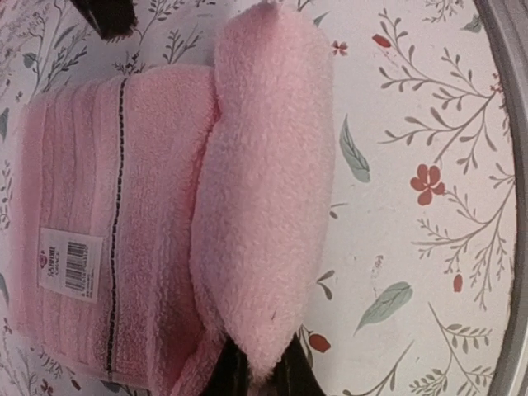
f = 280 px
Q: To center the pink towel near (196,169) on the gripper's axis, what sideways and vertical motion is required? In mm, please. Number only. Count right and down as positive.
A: [-25, -51]
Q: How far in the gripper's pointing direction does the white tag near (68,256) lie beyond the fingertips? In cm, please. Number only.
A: 2.4
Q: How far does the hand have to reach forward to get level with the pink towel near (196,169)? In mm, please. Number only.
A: 34
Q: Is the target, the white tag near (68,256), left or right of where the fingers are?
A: left
